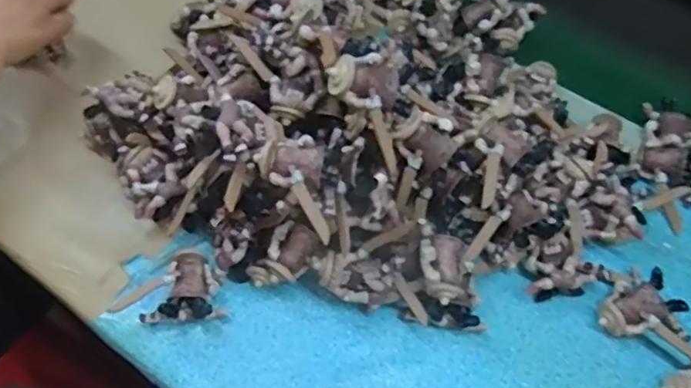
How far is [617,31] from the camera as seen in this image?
36.59 inches

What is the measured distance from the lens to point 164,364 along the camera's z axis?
0.448 metres

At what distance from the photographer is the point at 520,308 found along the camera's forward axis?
0.480m

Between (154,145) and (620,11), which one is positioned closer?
(154,145)

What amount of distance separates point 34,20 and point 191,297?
28.1 centimetres

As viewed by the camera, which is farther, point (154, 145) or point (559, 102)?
point (559, 102)

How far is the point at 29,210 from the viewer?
0.513m

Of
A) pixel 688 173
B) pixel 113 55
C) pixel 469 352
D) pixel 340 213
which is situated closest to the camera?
pixel 340 213

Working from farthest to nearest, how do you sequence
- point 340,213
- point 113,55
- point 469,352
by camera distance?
point 113,55
point 469,352
point 340,213

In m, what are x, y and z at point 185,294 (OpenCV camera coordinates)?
(-0.122, 0.076, 0.453)

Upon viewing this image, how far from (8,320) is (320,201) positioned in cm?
42.0

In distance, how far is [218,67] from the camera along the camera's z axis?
51.5cm

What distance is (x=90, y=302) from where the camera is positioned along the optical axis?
0.473 m

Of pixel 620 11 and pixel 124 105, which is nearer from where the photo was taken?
pixel 124 105

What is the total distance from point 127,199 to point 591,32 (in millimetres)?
761

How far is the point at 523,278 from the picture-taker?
0.492m

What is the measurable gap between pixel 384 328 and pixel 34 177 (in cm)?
33.7

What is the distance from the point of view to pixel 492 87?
1.785 ft

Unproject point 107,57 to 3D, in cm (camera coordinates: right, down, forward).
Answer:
(-23.8, -13.7, 60.0)

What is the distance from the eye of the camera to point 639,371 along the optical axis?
0.457 metres

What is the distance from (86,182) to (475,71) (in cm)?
35.5

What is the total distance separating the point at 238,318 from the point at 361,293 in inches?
3.95

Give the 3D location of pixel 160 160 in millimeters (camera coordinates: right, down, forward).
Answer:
(-150, -27, 486)
